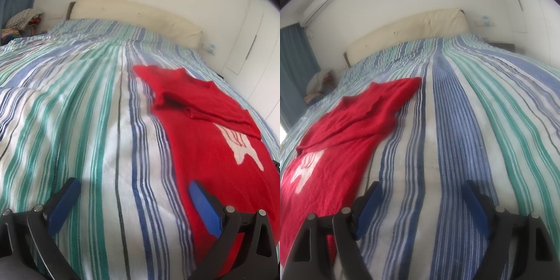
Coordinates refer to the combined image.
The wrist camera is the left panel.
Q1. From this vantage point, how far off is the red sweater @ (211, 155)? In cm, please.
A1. 14.5

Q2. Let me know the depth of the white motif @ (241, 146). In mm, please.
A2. 192

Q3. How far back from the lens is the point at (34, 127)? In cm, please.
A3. 9.5

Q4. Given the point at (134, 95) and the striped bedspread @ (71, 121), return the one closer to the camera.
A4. striped bedspread @ (71, 121)

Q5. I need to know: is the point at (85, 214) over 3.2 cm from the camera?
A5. Yep.

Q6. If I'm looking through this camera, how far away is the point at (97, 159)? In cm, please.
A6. 9.9

